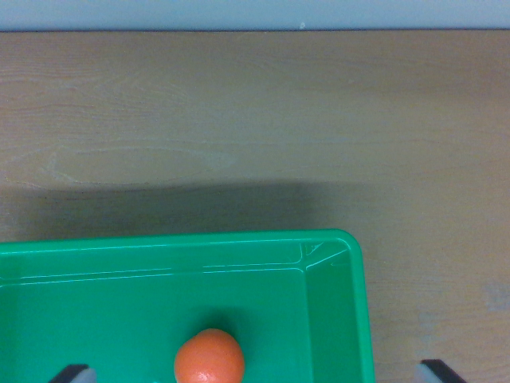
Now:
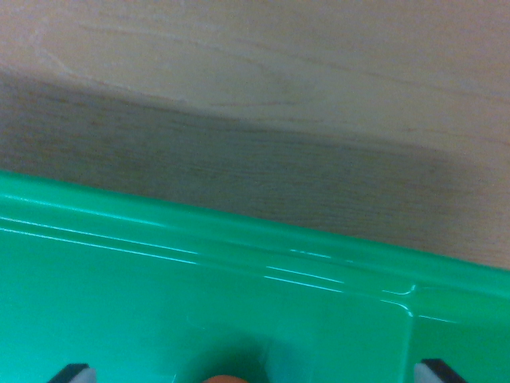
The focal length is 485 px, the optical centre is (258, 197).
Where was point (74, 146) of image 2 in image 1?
[88, 223]
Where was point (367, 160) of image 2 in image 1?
[260, 192]
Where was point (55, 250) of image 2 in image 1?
[90, 286]
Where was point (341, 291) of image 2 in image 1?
[262, 270]
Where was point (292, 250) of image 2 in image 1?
[221, 243]
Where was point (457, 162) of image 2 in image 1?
[310, 182]
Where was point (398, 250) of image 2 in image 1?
[268, 232]
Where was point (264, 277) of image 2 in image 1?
[216, 272]
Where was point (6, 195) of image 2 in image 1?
[82, 249]
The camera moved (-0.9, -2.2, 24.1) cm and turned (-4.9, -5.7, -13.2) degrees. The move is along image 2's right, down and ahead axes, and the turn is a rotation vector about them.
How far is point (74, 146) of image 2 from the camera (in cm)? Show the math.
In image 1: (88, 223)
Lens distortion: small
Corrected for the turn = (88, 223) rotated by (4.9, 5.7, 13.2) degrees = (143, 149)
Shift in x = 143 - 74 = 69 px
Pixels from centre = 143 - 258 = -115 px
Depth = (focal length · move right - pixels from centre · move ahead) / shift = (485 · (-0.9) - (-115) · 24.1) / 69 = (-436.5 - (-2771.5)) / 69 = 2335 / 69 = 33.8 cm
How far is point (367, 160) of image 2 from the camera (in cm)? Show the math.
In image 1: (260, 192)
Lens distortion: small
Corrected for the turn = (260, 192) rotated by (4.9, 5.7, 13.2) degrees = (314, 157)
Shift in x = 314 - 367 = -53 px
Pixels from centre = 314 - 258 = 56 px
Depth = (focal length · move right - pixels from centre · move ahead) / shift = (485 · (-0.9) - 56 · 24.1) / (-53) = (-436.5 - 1349.6) / (-53) = -1786.1 / (-53) = 33.7 cm
